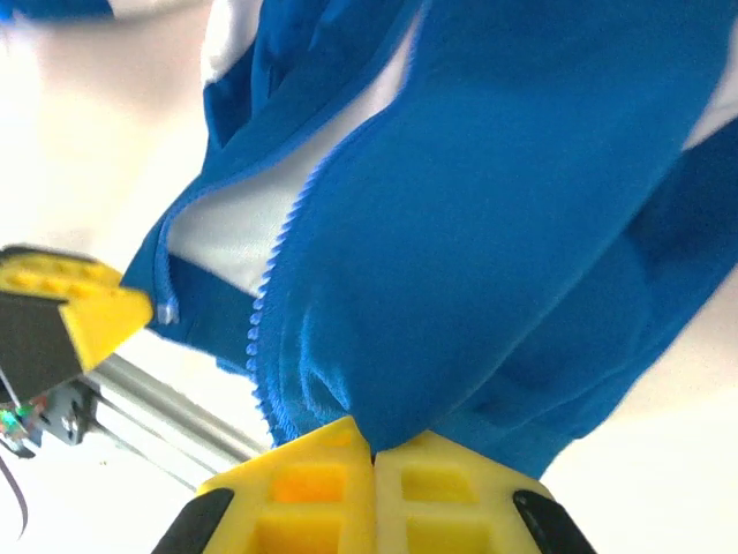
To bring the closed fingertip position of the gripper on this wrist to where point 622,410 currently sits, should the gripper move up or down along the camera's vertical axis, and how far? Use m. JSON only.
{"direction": "down", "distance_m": 0.041}

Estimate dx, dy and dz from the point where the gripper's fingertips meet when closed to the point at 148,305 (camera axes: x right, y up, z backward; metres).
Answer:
(-0.110, 0.020, -0.130)

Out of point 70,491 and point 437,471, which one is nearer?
point 437,471

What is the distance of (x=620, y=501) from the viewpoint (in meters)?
0.260

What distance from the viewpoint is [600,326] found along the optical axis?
0.207 m

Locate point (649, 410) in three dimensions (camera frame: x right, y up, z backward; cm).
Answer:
(15.5, -7.3, -24.5)

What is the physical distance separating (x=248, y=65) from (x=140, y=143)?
123 millimetres

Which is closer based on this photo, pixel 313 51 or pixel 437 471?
pixel 437 471

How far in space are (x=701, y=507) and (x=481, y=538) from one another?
0.267 m

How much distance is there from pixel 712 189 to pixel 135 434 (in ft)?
1.484

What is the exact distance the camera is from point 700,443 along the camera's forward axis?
0.239 m

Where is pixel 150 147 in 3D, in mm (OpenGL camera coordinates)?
(-161, 97, -335)

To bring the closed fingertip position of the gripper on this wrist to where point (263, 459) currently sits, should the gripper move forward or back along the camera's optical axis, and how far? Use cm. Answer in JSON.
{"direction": "back", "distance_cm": 2.2}

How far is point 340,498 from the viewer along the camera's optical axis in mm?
67

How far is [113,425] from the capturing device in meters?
0.412

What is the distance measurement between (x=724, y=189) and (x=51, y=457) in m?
0.589

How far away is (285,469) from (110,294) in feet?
0.599

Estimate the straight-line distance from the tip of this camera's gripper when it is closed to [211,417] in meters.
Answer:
0.310

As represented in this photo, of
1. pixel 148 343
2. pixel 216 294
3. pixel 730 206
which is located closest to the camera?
pixel 730 206

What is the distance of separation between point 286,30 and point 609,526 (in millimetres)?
341

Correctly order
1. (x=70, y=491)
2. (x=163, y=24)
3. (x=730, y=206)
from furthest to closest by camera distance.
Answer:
(x=70, y=491)
(x=163, y=24)
(x=730, y=206)

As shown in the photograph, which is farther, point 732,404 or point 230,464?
point 230,464

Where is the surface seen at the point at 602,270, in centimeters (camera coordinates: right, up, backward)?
(10.7, 0.3, -20.5)

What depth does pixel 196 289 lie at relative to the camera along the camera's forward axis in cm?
24.7

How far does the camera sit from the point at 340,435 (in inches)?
3.18

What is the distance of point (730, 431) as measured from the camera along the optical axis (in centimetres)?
23.3

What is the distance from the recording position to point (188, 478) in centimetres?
38.9
